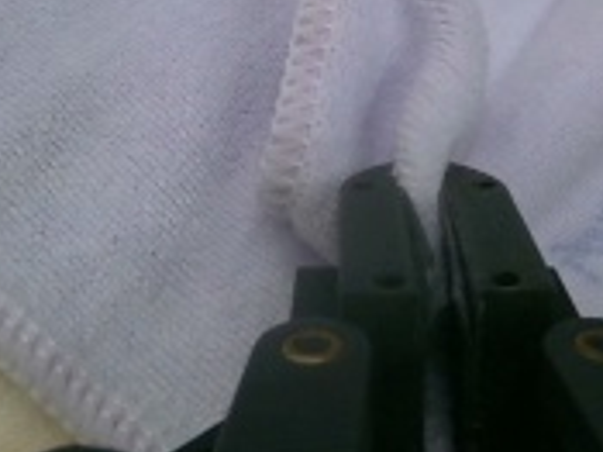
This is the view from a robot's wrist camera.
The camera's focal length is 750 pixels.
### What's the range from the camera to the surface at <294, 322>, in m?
Roughly 0.076 meters

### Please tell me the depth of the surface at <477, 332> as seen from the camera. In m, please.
Roughly 0.076 meters

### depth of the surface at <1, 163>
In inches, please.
Roughly 4.0 inches

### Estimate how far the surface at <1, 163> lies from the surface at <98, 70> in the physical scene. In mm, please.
Roughly 22 millimeters

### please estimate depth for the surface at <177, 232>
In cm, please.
Roughly 10.6 centimeters

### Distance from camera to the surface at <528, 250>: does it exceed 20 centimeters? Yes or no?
No

